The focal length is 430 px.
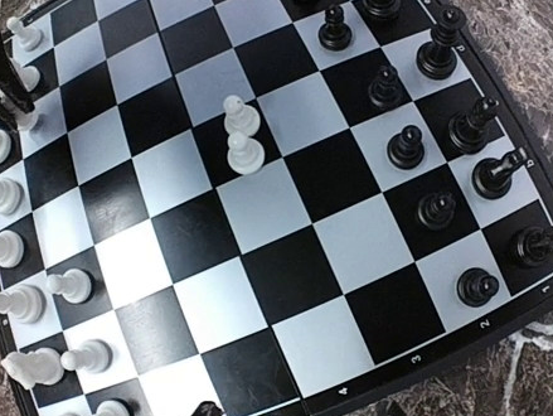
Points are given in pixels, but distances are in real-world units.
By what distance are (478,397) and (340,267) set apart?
0.088 m

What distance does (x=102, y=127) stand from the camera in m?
0.203

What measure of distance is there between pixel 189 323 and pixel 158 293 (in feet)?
0.063

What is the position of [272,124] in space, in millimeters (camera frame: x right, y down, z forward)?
(-2, -37, 189)

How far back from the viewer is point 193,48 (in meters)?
0.205

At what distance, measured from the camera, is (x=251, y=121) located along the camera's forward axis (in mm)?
183

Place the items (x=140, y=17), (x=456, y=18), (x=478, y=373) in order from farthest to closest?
(x=140, y=17) → (x=478, y=373) → (x=456, y=18)

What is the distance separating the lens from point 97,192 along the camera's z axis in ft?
0.641

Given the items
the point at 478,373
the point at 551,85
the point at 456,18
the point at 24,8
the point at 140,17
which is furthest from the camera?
the point at 24,8

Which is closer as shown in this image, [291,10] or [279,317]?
[279,317]

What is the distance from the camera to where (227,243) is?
0.180 metres

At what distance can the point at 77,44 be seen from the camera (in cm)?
21.9

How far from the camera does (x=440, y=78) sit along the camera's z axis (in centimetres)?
18.1

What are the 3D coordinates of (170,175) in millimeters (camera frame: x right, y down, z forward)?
(-48, -14, 191)

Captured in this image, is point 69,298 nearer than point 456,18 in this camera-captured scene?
No

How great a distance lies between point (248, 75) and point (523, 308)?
160mm

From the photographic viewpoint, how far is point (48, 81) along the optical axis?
217 millimetres

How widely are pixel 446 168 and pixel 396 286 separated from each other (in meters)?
0.055

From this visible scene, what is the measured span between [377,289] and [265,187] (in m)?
0.063

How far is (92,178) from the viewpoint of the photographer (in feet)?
0.648

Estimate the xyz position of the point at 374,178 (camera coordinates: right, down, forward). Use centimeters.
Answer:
(4.1, -1.2, 17.7)

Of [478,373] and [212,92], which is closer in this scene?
[478,373]

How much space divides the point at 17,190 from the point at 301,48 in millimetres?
163
